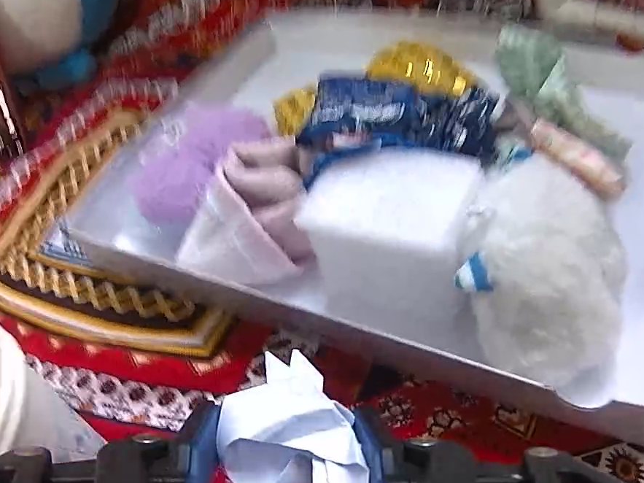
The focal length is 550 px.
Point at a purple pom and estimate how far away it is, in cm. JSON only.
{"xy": [182, 162], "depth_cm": 27.2}
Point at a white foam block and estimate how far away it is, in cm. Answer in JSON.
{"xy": [386, 236], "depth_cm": 19.3}
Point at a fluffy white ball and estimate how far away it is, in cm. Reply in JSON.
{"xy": [547, 286], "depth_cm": 16.4}
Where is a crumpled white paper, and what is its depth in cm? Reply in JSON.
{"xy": [286, 441], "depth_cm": 12.4}
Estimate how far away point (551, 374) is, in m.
0.17
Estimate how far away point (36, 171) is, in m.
0.40
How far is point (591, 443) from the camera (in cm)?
17.5
